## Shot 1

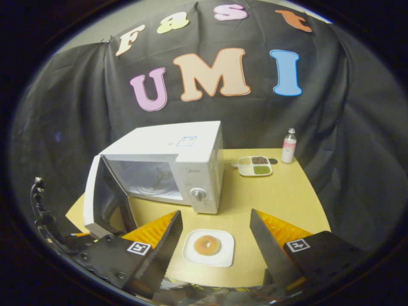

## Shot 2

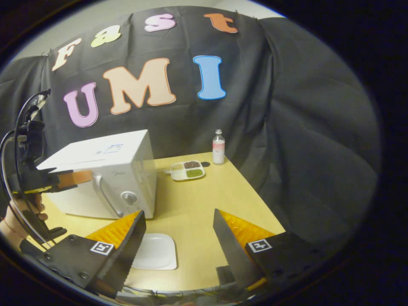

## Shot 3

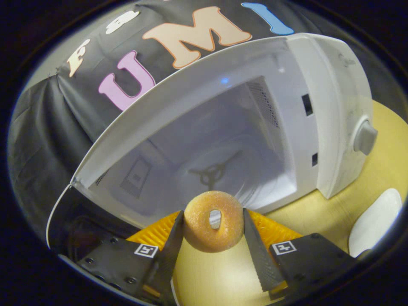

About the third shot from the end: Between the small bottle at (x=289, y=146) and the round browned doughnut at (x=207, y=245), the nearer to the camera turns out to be the round browned doughnut.
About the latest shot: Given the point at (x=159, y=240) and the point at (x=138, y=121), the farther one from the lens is the point at (x=138, y=121).
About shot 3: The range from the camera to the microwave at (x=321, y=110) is eighty-two millimetres.
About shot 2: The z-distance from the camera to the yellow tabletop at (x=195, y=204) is four hundred forty-six millimetres.
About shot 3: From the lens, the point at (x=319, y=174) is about one hundred forty millimetres away.
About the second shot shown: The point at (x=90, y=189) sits two hundred sixty millimetres from the camera.
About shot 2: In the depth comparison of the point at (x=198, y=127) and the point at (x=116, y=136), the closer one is the point at (x=116, y=136).
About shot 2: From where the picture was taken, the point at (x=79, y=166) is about two hundred forty-one millimetres away.
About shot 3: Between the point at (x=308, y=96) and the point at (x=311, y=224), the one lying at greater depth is the point at (x=311, y=224).
